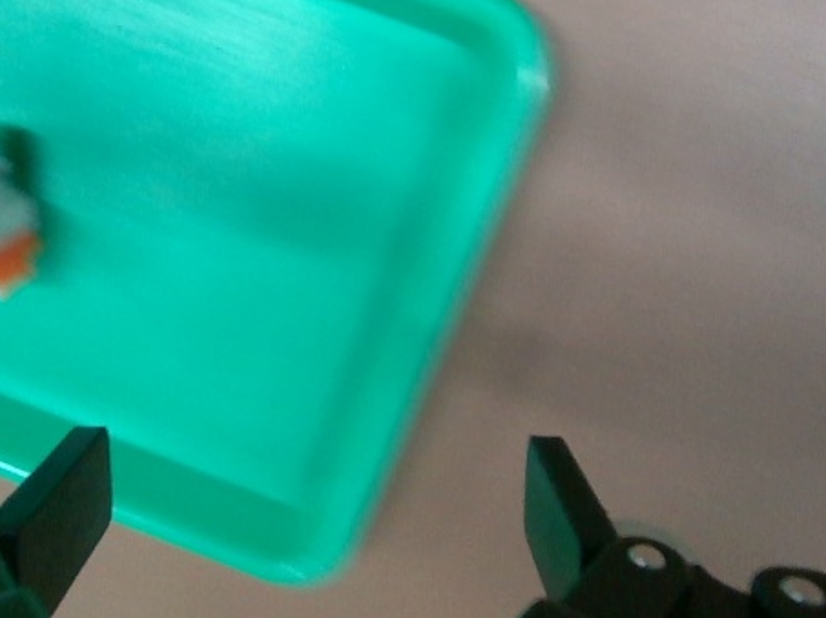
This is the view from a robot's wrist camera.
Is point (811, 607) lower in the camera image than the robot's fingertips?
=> yes
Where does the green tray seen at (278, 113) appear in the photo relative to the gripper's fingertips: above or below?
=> above
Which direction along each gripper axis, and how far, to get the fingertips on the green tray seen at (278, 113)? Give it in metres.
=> left: 0.021, up: 0.088, forward: 0.104
